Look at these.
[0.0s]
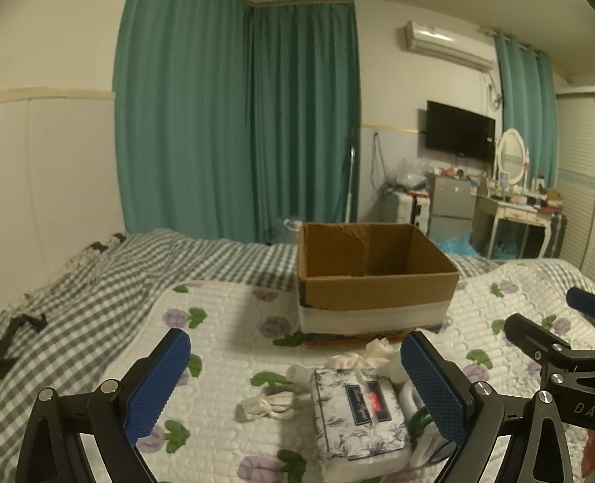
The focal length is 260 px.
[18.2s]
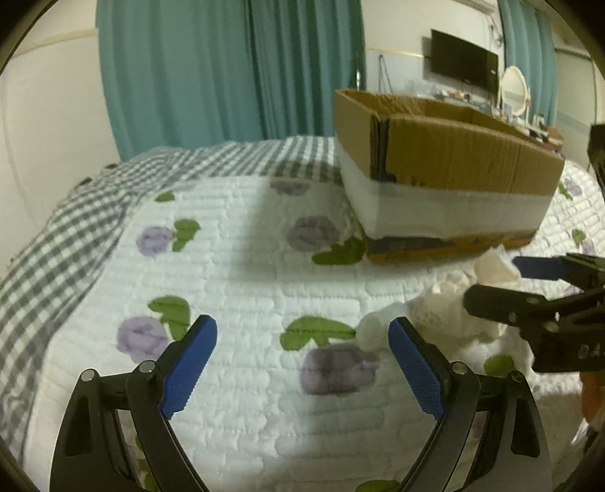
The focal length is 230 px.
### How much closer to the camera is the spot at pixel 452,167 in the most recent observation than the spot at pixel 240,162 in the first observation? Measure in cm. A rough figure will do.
181 cm.

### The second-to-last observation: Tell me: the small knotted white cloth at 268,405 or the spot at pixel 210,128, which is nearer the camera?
The small knotted white cloth at 268,405.

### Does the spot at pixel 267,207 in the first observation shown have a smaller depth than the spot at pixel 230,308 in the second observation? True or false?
False.

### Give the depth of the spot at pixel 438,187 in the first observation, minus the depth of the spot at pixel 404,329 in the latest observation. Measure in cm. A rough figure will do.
158 cm.

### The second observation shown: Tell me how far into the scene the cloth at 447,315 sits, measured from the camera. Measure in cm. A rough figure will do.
12 cm.

